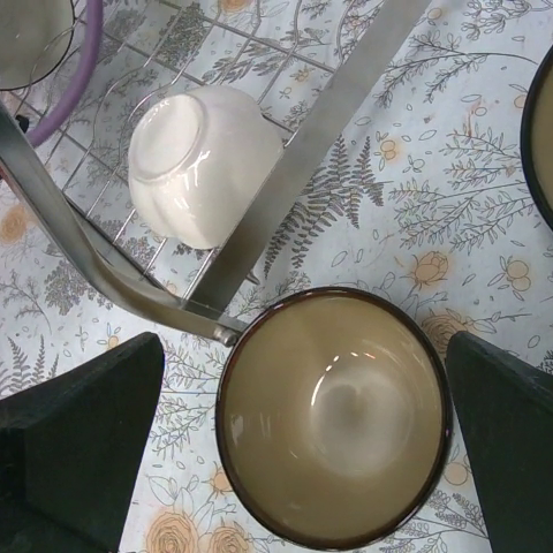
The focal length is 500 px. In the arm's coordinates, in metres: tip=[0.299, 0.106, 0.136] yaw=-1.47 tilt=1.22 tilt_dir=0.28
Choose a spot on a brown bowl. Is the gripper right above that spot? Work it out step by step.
Brown bowl: pixel (332, 416)
Going straight down, the gripper lands at: (407, 380)
Offset right in the picture: about -0.044 m
Offset up in the picture: about -0.016 m
Picture right, in the arm's axes = (cos(yaw), sin(yaw)) = (cos(-1.47), sin(-1.47)) = (0.101, -0.995)
Picture up, in the arm's axes = (-sin(yaw), cos(yaw)) = (0.995, 0.101)
Move = offset right * picture right + offset up * picture up = -0.044 * (0.101, -0.995) + (-0.016) * (0.995, 0.101) = (-0.020, 0.042) m
New position = tip + move = (0.299, 0.106) + (-0.020, 0.042) = (0.279, 0.148) m
Length of the move = sqrt((-0.020)^2 + 0.042^2) = 0.047 m
Lined up (within 0.02 m)? 0.047 >= 0.02, so no
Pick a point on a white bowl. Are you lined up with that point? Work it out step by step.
White bowl: pixel (201, 161)
Going straight down, the gripper lands at: (407, 380)
Offset right in the picture: about -0.085 m
Offset up in the picture: about 0.111 m
Picture right, in the arm's axes = (cos(yaw), sin(yaw)) = (cos(-1.47), sin(-1.47)) = (0.101, -0.995)
Picture up, in the arm's axes = (-sin(yaw), cos(yaw)) = (0.995, 0.101)
Move = offset right * picture right + offset up * picture up = -0.085 * (0.101, -0.995) + 0.111 * (0.995, 0.101) = (0.102, 0.096) m
New position = tip + move = (0.299, 0.106) + (0.102, 0.096) = (0.401, 0.202) m
Length of the move = sqrt(0.102^2 + 0.096^2) = 0.140 m
Lined up (within 0.02 m)? 0.140 >= 0.02, so no
